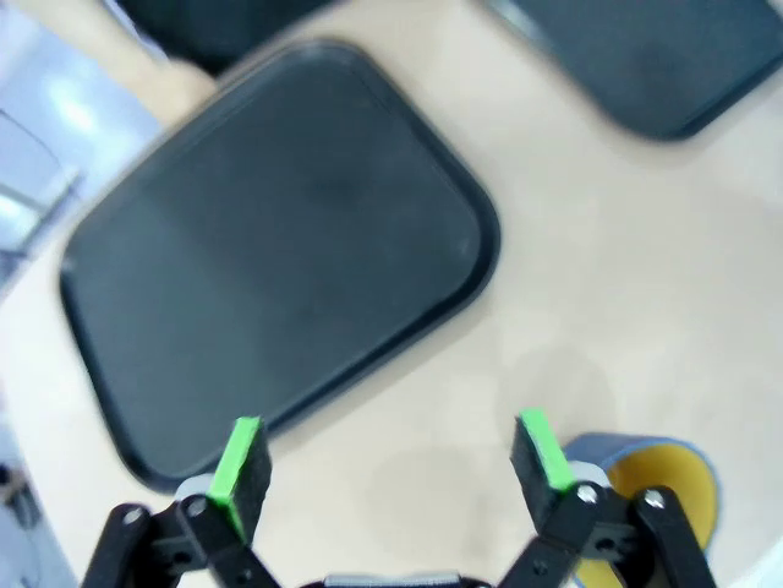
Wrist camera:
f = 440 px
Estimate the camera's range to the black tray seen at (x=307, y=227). about 0.313 m
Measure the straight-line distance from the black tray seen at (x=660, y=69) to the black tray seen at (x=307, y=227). about 0.329 m
